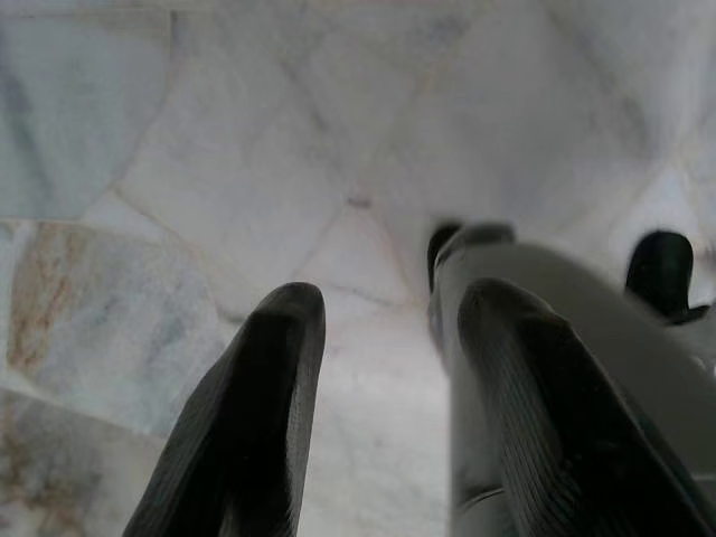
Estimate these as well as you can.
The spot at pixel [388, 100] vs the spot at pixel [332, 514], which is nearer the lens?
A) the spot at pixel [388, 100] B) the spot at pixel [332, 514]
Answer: A
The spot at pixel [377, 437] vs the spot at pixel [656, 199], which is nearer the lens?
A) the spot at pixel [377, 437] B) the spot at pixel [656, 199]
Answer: B
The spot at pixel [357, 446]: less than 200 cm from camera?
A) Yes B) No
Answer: A
